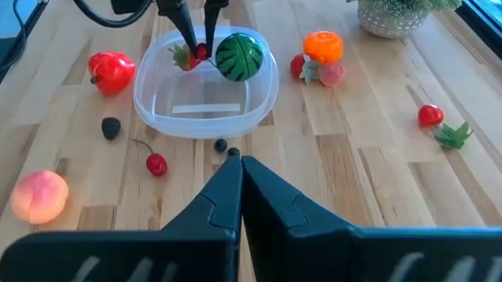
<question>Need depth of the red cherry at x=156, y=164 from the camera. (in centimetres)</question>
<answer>Approx. 33.2 centimetres</answer>
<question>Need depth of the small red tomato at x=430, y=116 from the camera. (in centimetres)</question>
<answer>Approx. 34.4 centimetres</answer>
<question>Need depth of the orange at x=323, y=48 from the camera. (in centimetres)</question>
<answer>Approx. 40.0 centimetres</answer>
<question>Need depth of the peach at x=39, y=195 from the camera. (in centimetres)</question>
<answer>Approx. 29.3 centimetres</answer>
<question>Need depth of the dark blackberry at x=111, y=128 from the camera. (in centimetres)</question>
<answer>Approx. 36.9 centimetres</answer>
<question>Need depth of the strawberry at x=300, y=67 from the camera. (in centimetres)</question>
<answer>Approx. 40.9 centimetres</answer>
